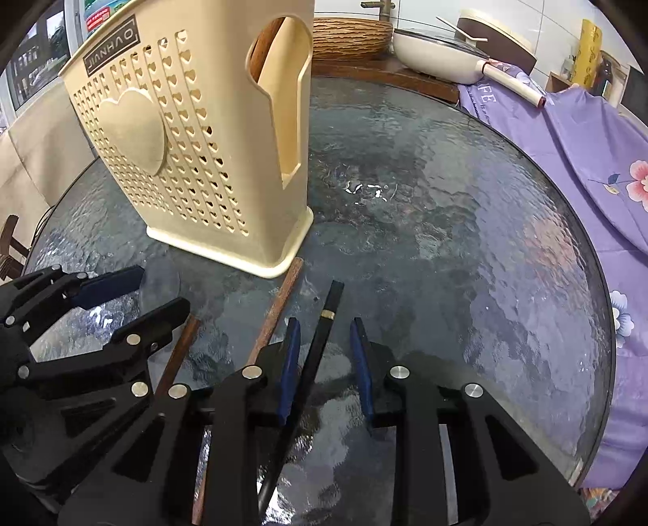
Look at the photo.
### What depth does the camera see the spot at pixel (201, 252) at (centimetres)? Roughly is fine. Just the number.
15

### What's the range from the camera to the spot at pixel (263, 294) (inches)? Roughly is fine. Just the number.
6

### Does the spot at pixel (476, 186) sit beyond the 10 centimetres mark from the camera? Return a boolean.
true

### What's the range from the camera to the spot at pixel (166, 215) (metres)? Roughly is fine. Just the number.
0.14

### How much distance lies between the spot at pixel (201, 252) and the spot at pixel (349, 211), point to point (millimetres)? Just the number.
110

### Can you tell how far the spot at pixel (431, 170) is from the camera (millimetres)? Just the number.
220

